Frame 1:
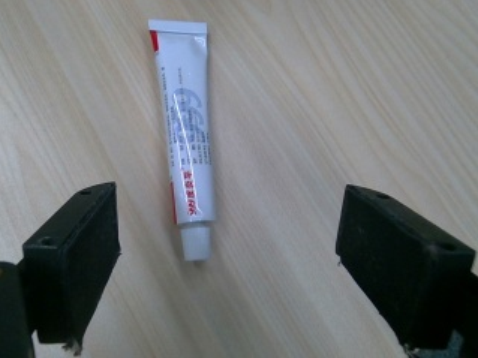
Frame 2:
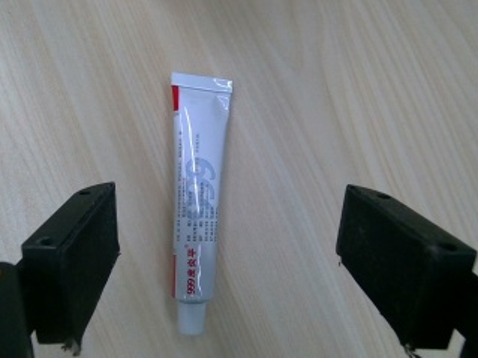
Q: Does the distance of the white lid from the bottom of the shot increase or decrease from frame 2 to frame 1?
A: increase
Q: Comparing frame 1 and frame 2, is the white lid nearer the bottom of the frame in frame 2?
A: yes
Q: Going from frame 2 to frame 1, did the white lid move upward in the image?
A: yes
